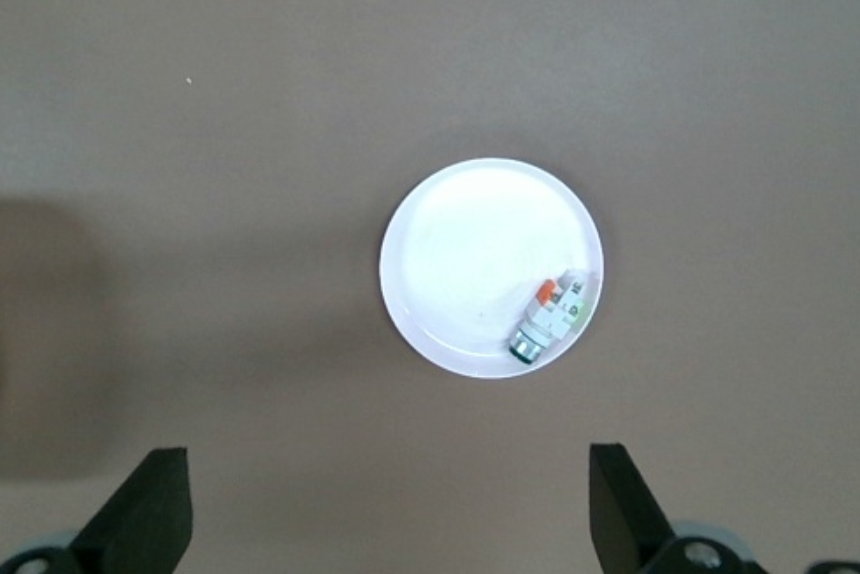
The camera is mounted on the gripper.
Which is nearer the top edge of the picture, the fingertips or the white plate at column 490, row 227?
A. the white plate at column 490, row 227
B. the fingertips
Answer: A
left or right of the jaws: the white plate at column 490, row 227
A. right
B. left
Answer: A
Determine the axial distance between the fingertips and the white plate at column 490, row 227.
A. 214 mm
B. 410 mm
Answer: B
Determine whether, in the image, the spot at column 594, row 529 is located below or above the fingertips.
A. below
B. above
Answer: A
